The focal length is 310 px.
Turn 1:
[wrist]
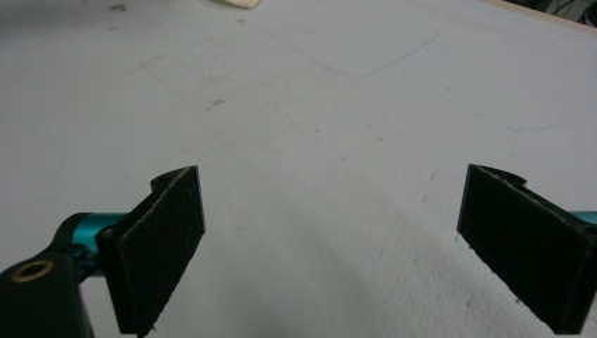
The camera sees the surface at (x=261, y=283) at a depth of 14.6cm.
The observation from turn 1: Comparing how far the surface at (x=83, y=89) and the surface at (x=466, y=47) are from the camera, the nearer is the surface at (x=83, y=89).
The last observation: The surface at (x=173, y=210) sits 8.2cm from the camera.
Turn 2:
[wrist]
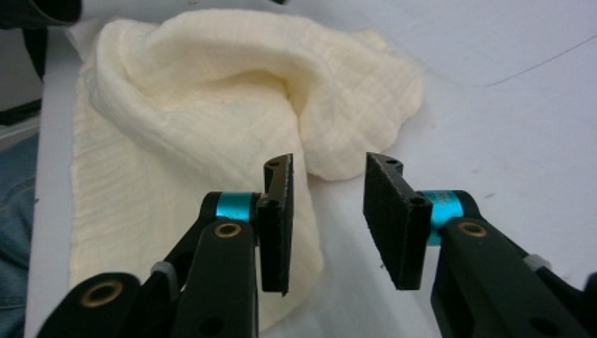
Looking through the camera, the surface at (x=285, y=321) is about 12.7cm away.
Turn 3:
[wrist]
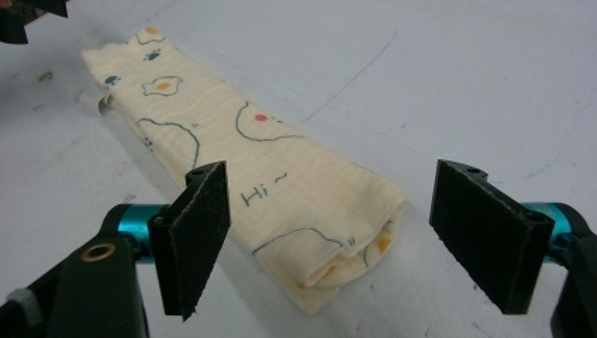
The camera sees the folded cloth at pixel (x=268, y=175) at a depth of 16.2cm.
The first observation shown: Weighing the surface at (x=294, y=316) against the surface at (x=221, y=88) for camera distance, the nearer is the surface at (x=294, y=316).
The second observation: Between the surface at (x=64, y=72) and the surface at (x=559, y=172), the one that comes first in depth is the surface at (x=559, y=172).
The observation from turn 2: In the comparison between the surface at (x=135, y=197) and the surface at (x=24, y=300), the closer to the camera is the surface at (x=135, y=197).
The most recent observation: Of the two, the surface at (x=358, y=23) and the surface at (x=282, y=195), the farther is the surface at (x=358, y=23).
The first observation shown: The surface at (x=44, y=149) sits 20.7cm from the camera.
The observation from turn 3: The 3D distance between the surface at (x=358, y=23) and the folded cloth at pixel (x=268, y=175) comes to 17.7cm.
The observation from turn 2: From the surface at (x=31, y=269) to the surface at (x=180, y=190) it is 8.5cm.
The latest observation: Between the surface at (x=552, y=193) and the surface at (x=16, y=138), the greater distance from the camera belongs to the surface at (x=16, y=138).
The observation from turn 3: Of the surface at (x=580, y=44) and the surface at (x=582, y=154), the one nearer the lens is the surface at (x=582, y=154).
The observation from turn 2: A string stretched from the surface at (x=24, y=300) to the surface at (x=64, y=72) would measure 20.1cm.
